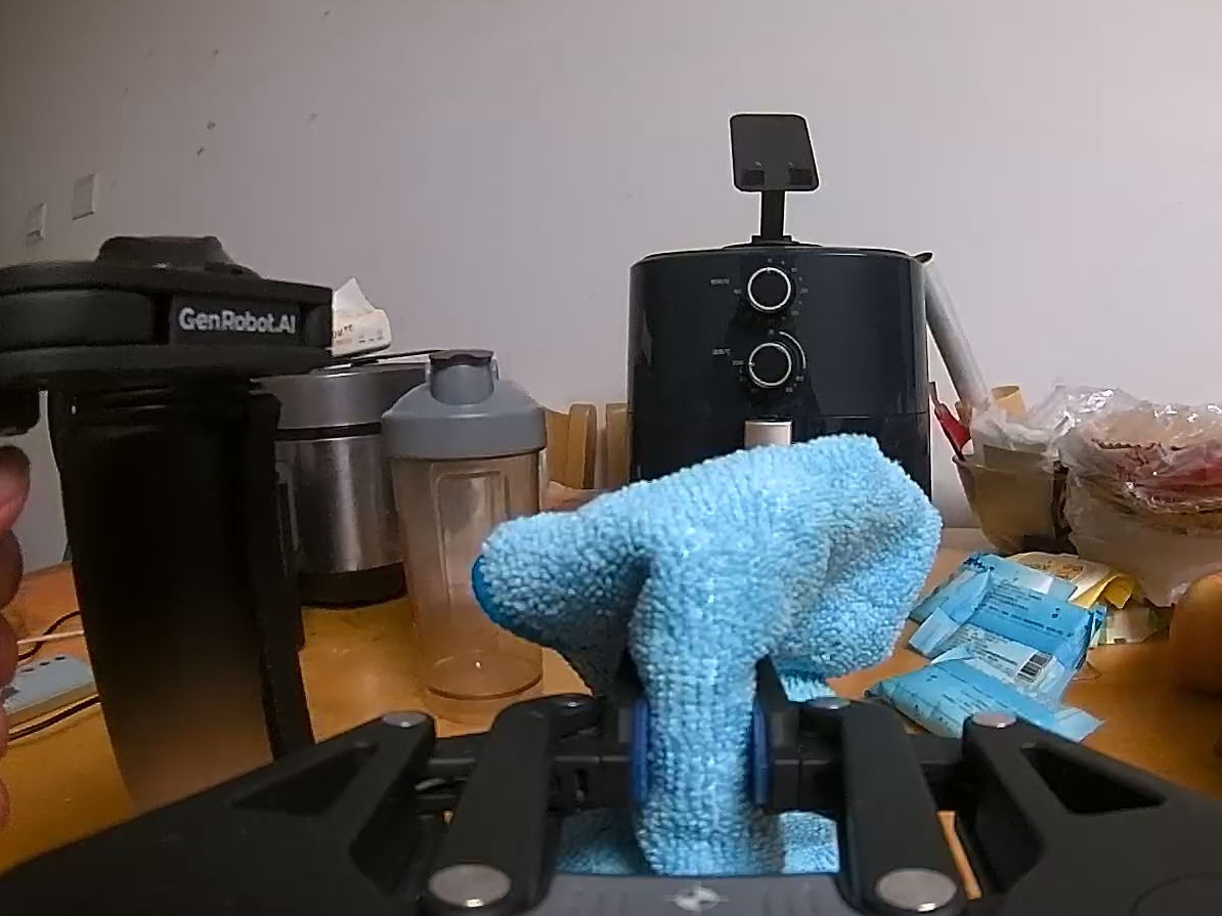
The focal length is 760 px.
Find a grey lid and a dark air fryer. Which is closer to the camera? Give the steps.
Grey lid: at (465, 413), depth ≈ 37.2 cm
Dark air fryer: at (772, 339), depth ≈ 55.0 cm
Compare the depths: 37.2 < 55.0
Closer to the camera: grey lid
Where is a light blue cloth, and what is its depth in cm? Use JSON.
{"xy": [799, 552], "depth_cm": 11.0}
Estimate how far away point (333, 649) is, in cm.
50.5
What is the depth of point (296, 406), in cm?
55.4
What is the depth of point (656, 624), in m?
0.102
